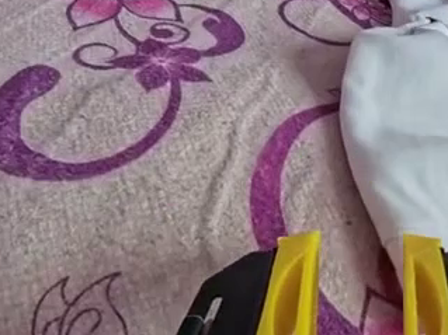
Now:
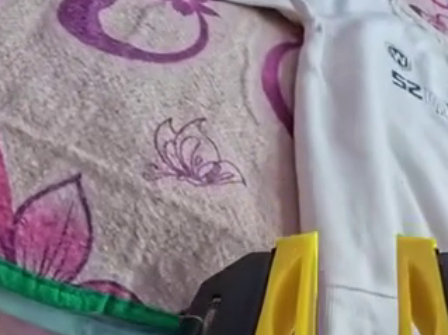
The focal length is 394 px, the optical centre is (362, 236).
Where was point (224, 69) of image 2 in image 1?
[183, 172]
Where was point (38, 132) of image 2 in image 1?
out of view
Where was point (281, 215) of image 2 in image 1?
out of view
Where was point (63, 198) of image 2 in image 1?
out of view
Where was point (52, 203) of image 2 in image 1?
out of view
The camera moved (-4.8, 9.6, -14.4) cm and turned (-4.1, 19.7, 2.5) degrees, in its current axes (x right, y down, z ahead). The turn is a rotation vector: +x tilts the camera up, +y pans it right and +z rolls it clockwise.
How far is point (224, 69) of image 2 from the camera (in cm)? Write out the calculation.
In image 1: (183, 172)
Lens distortion: too large to triangulate
Depth by eye ≈ 29.8 cm
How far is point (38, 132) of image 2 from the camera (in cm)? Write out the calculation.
In image 1: out of view, so can't triangulate
Depth by eye ≈ 18.0 cm
